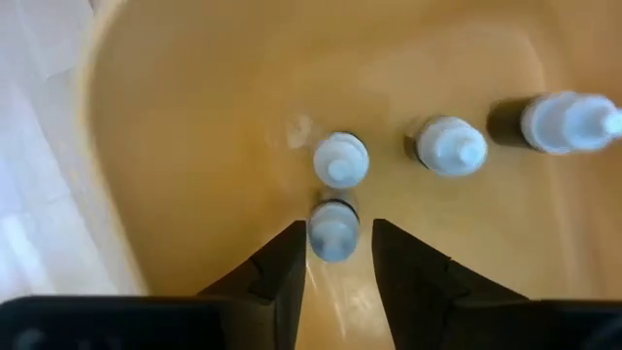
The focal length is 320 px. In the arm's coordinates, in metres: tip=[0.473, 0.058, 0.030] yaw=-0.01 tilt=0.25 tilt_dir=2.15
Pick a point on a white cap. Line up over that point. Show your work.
White cap: at (342, 157)
Spot straight below the gripper: (342, 233)
Error right in the image ~ 0.000 m
Error up in the image ~ 0.027 m
Image right, in the arm's axes = (cos(yaw), sin(yaw)) = (cos(-0.01), sin(-0.01)) = (1.000, -0.010)
Image up, in the arm's axes = (-sin(yaw), cos(yaw)) = (0.010, 1.000)
Move = error right * image right + error up * image up = 0.000 * (1.000, -0.010) + 0.027 * (0.010, 1.000) = (0.000, 0.027) m
Target = tip + move = (0.473, 0.058) + (0.000, 0.027) = (0.473, 0.085) m
Length of the move = sqrt(0.000**2 + 0.027**2) = 0.027 m
Lined up before the move (within 0.02 m)? 0.027 >= 0.02, so no
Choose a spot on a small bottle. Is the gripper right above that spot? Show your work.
Small bottle: at (570, 121)
Spot straight below the gripper: (342, 233)
Error right in the image ~ 0.064 m
Error up in the image ~ 0.039 m
Image right, in the arm's axes = (cos(yaw), sin(yaw)) = (cos(-0.01), sin(-0.01)) = (1.000, -0.010)
Image up, in the arm's axes = (-sin(yaw), cos(yaw)) = (0.010, 1.000)
Move = error right * image right + error up * image up = 0.064 * (1.000, -0.010) + 0.039 * (0.010, 1.000) = (0.064, 0.038) m
Target = tip + move = (0.473, 0.058) + (0.064, 0.038) = (0.537, 0.096) m
Length of the move = sqrt(0.064**2 + 0.038**2) = 0.074 m
Lined up (within 0.02 m)? 0.074 >= 0.02, so no
